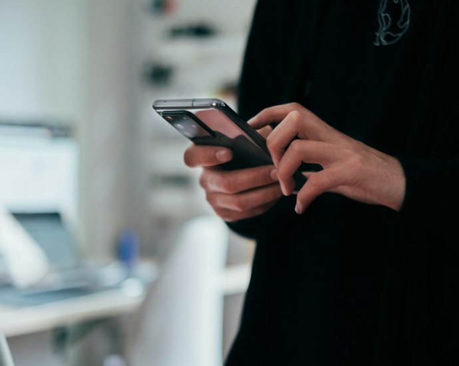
1. How much length does the smartphone near 219,132 have?
(A) 29.0 centimeters
(B) 14.5 centimeters
B
2. Along the viewing direction, how far away is the smartphone near 219,132?
(A) 21.4 centimeters
(B) 45.1 centimeters
(C) 31.1 centimeters
(D) 65.4 centimeters
D
